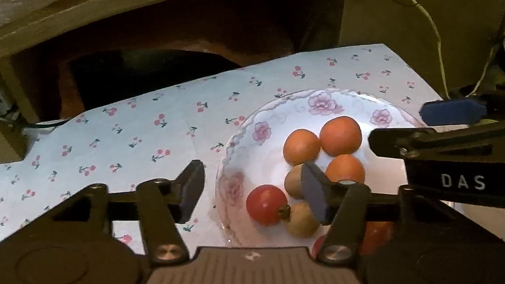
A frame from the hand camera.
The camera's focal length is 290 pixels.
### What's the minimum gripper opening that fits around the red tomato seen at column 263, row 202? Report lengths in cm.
2.2

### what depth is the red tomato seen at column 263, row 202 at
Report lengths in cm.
17.9

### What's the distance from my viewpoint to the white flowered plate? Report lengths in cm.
22.0

